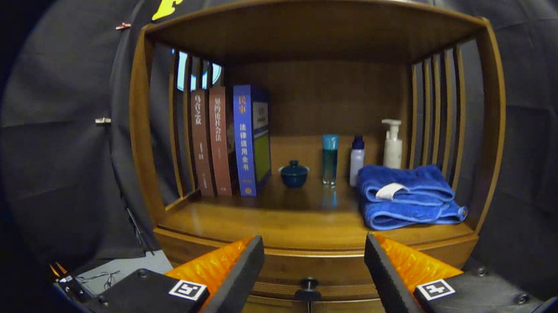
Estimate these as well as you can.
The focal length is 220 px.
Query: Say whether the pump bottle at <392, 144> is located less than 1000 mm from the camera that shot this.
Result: yes
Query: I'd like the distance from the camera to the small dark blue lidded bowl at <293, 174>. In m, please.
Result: 0.504
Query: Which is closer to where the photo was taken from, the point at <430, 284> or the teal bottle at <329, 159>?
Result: point at <430, 284>
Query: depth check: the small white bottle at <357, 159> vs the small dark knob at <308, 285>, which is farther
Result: small white bottle
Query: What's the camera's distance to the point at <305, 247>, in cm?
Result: 28.2
